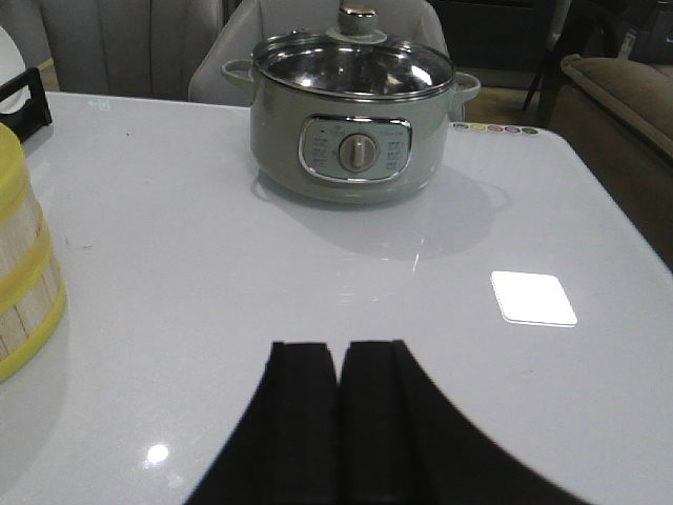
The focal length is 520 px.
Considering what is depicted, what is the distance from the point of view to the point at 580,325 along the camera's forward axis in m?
0.47

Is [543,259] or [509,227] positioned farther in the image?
[509,227]

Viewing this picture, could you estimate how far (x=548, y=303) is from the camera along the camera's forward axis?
49.7 cm

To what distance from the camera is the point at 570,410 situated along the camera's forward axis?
1.303ft

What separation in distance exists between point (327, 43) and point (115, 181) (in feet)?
0.98

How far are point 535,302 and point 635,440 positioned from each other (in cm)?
14.6

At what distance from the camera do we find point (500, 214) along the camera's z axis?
62.7 cm

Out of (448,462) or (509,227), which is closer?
(448,462)

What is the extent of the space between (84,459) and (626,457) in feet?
1.22

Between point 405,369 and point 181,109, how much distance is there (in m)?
0.79

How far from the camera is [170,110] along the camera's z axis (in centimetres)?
80.7

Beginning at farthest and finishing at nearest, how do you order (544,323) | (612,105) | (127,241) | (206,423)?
(612,105)
(127,241)
(544,323)
(206,423)

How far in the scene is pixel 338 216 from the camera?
598 millimetres

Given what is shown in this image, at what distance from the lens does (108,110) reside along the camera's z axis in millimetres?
786

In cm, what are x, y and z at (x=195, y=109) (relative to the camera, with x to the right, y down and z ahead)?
(-21.7, -20.5, 81.7)

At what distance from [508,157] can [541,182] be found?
75 mm

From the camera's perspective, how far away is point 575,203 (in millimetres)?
663

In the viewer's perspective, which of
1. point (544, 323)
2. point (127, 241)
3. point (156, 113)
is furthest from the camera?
point (156, 113)

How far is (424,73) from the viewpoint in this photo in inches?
23.10

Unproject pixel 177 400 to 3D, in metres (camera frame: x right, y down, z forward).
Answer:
(-0.114, 0.117, 0.381)

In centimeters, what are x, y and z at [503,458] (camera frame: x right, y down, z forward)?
(2.5, 3.3, 7.8)

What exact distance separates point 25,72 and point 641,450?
781 millimetres

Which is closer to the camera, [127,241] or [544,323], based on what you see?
[544,323]
